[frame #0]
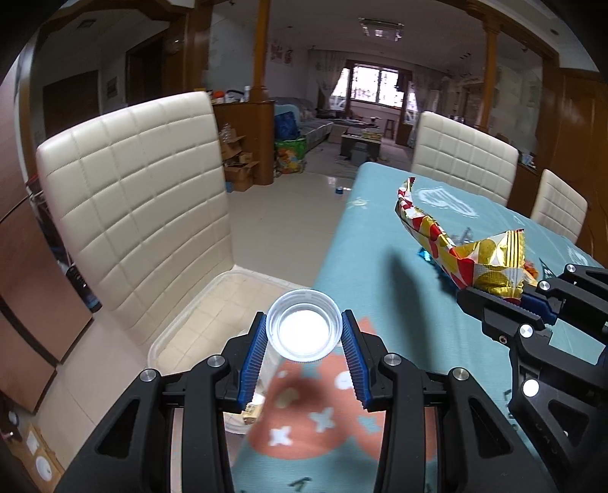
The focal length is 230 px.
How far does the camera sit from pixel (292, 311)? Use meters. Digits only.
0.13
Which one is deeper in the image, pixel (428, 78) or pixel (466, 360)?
pixel (428, 78)
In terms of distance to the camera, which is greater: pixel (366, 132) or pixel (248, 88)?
pixel (366, 132)
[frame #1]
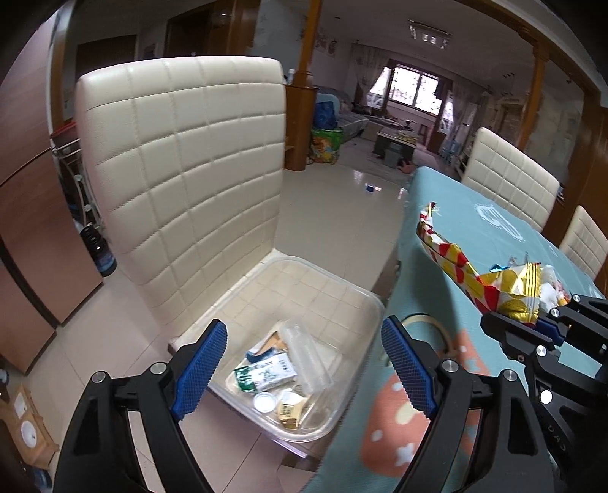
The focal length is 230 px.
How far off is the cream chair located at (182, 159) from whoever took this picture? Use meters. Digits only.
0.28
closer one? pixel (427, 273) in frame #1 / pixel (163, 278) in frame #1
pixel (427, 273) in frame #1
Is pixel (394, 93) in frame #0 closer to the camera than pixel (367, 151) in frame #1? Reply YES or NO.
NO
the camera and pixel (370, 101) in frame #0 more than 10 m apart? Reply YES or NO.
NO
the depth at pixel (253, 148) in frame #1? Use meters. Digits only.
0.40
